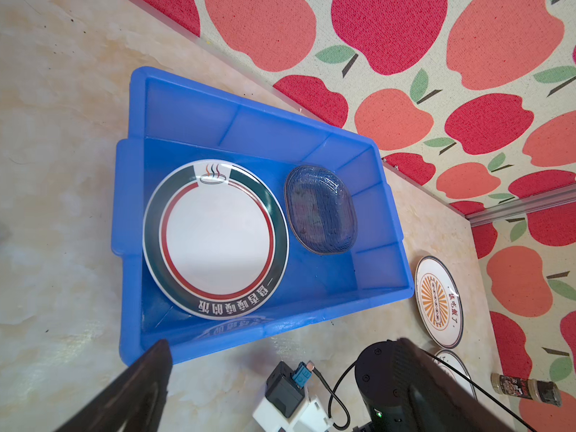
[request] What's the straight distance from the surface at (16, 135) over to the surface at (488, 39) in centimetres? Answer in a sentence.
[reply] The 3D distance between the surface at (16, 135) and the surface at (488, 39) comes to 65.1 cm.
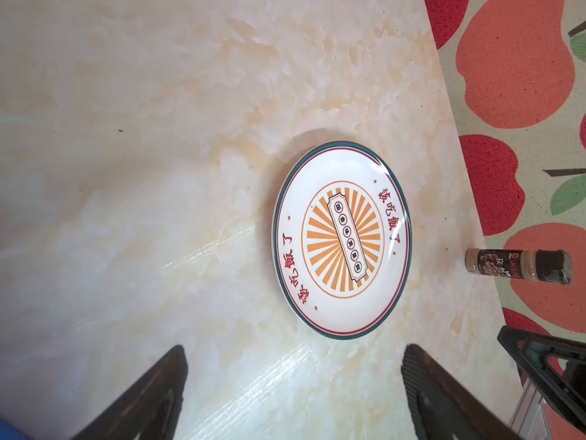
[request] What's the straight distance from the surface at (211, 81) over to the surface at (214, 310) in centimetres? Answer in a sentence.
[reply] The 3D distance between the surface at (211, 81) and the surface at (214, 310) comes to 17.1 cm.
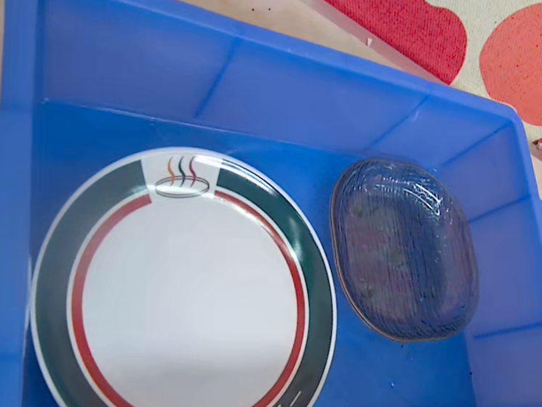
[request] What's the straight distance from the surface at (297, 264) over to the surface at (273, 186) in centimetres? Answer in a sentence.
[reply] The 3D distance between the surface at (297, 264) and the surface at (273, 186) comes to 5.3 cm.
